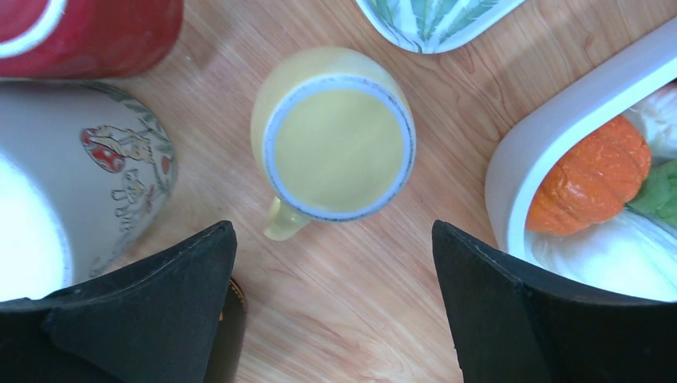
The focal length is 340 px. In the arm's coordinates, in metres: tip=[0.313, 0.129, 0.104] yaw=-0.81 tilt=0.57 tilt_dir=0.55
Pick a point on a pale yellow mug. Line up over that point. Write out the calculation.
Pale yellow mug: at (334, 135)
Where the gripper would land: (310, 173)
Error right in the picture ≈ 0.005 m
Error up in the picture ≈ 0.044 m
Picture right, in the arm's axes = (cos(yaw), sin(yaw)) = (cos(-0.81), sin(-0.81)) = (0.689, -0.724)
Picture up, in the arm's axes = (-sin(yaw), cos(yaw)) = (0.724, 0.689)
Move = error right × picture right + error up × picture up = 0.005 × (0.689, -0.724) + 0.044 × (0.724, 0.689) = (0.035, 0.027) m
New position = tip + move = (0.313, 0.129) + (0.035, 0.027) = (0.348, 0.156) m
Length of the move = √(0.035² + 0.027²) = 0.044 m
Lined up to begin with (within 0.02 m)? 0.044 ≥ 0.02, so no
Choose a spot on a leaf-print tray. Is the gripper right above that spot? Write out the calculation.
Leaf-print tray: at (426, 25)
Where the gripper would land: (310, 173)
Error right in the picture ≈ 0.072 m
Error up in the picture ≈ 0.092 m
Picture right, in the arm's axes = (cos(yaw), sin(yaw)) = (cos(-0.81), sin(-0.81)) = (0.689, -0.724)
Picture up, in the arm's axes = (-sin(yaw), cos(yaw)) = (0.724, 0.689)
Move = error right × picture right + error up × picture up = 0.072 × (0.689, -0.724) + 0.092 × (0.724, 0.689) = (0.116, 0.011) m
New position = tip + move = (0.313, 0.129) + (0.116, 0.011) = (0.429, 0.140) m
Length of the move = √(0.116² + 0.011²) = 0.117 m
Lined up (within 0.02 m)? 0.117 ≥ 0.02, so no
